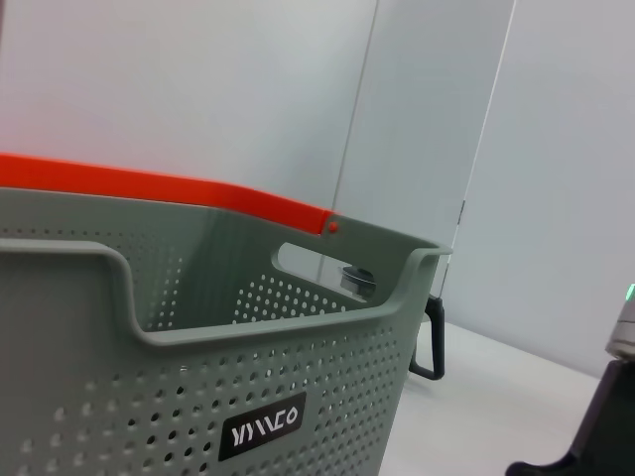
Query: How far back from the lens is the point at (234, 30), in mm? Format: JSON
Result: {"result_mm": 561}
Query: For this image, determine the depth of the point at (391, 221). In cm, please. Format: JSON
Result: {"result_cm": 85.6}
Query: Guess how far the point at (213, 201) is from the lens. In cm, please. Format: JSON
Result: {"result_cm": 56.0}
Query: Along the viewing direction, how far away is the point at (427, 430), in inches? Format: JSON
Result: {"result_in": 23.3}
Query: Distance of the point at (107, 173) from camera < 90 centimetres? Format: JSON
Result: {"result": true}
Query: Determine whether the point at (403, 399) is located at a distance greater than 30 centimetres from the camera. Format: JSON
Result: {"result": true}
